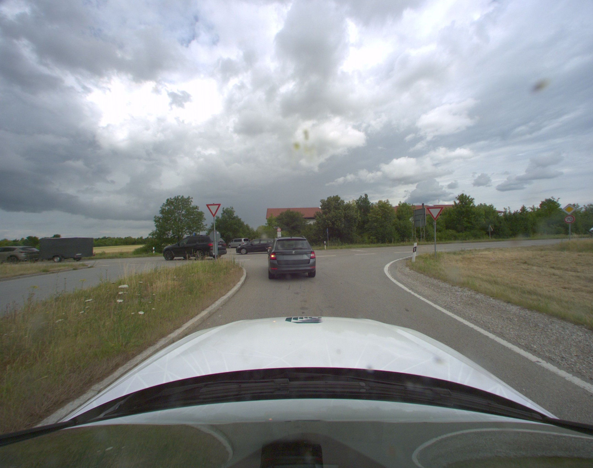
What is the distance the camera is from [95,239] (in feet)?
72.2

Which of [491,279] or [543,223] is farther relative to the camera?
[543,223]

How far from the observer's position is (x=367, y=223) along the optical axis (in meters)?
43.3

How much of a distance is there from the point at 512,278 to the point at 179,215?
3814 centimetres

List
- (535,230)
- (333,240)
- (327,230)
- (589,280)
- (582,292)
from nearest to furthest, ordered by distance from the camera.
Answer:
(582,292) < (589,280) < (327,230) < (333,240) < (535,230)

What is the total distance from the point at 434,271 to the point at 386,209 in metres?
30.6

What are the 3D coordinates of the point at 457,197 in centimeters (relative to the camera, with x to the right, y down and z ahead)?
(2879, -643, 4078)

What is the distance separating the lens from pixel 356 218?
35.4 meters

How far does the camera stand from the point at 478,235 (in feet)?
123

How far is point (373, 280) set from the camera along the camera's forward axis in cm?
726

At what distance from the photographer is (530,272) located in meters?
7.79

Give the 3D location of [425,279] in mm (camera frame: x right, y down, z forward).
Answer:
(3987, 1468, 7069)

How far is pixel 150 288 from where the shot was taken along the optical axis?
19.0 feet

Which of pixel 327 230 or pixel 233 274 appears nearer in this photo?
pixel 233 274

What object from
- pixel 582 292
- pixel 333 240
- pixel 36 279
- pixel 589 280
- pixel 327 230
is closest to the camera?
pixel 582 292

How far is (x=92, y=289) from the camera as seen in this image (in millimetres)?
6233

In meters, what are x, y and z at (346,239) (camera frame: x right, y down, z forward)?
(8.20, 1.26, 39.94)

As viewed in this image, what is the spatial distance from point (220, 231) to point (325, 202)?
24.8 m

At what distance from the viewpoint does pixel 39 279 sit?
9.55m

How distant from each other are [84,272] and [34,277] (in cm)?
160

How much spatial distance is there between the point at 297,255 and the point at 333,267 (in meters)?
3.23

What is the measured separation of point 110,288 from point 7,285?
6.16m

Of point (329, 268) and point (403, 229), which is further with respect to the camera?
point (403, 229)
